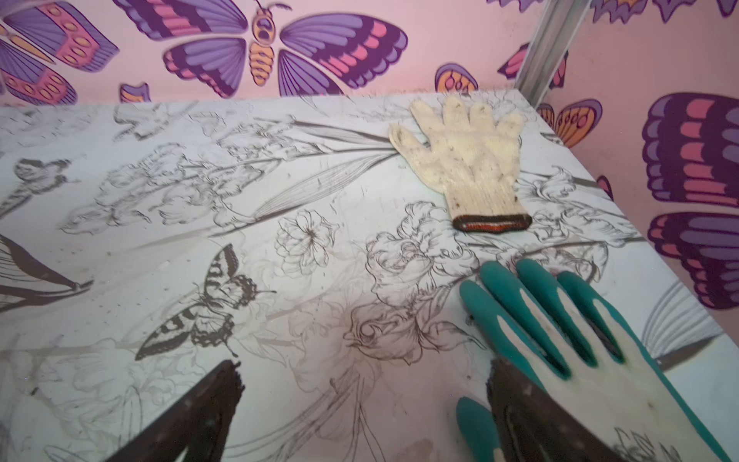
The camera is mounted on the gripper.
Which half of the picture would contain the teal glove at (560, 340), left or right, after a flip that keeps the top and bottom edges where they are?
left

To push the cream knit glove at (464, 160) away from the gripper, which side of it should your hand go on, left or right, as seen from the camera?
left

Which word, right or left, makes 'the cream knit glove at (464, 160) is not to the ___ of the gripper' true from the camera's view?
left

